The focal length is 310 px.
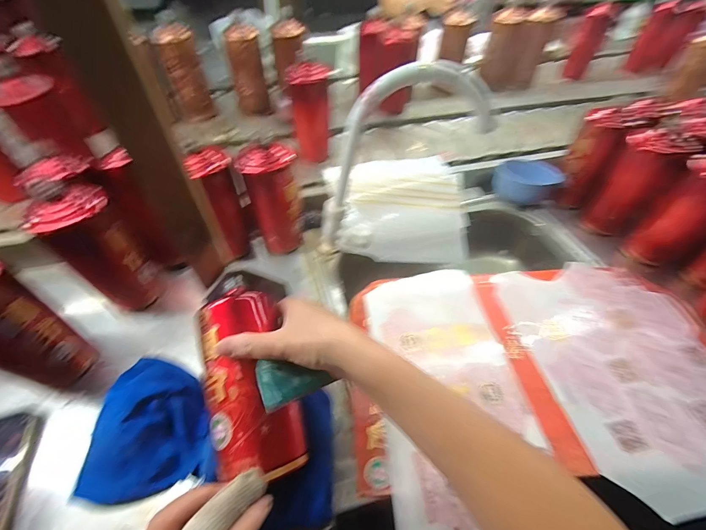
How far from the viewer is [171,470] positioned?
1.020 feet

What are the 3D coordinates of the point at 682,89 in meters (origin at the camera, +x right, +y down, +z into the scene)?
(0.763, -0.405, 0.712)

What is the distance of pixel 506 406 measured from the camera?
0.36m

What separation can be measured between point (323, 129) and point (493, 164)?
1.136 ft

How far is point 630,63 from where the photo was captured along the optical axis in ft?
3.14

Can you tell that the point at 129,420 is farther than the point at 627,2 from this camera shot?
No

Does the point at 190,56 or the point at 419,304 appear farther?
the point at 190,56

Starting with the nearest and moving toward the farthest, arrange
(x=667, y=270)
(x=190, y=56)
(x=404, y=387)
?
1. (x=404, y=387)
2. (x=667, y=270)
3. (x=190, y=56)

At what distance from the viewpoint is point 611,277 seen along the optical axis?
491 millimetres

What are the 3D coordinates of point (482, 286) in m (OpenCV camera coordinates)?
(0.202, 0.033, 0.479)

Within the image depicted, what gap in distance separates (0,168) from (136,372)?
516mm

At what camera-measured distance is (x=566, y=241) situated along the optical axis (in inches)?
21.41

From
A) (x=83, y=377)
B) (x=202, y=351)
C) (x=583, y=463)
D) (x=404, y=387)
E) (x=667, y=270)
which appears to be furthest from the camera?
(x=667, y=270)

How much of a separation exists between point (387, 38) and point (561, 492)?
754 mm

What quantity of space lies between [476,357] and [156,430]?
37.4cm

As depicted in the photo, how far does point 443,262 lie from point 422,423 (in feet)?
1.27

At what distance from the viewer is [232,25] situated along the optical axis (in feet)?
2.06

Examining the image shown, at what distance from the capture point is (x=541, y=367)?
397 millimetres

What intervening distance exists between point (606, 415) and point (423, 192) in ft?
1.44

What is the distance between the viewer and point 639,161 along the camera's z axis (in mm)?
470

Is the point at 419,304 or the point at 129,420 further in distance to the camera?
the point at 419,304

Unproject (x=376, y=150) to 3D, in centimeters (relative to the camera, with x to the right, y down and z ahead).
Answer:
(5.3, -25.6, 68.8)

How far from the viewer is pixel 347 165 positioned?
1.391 ft
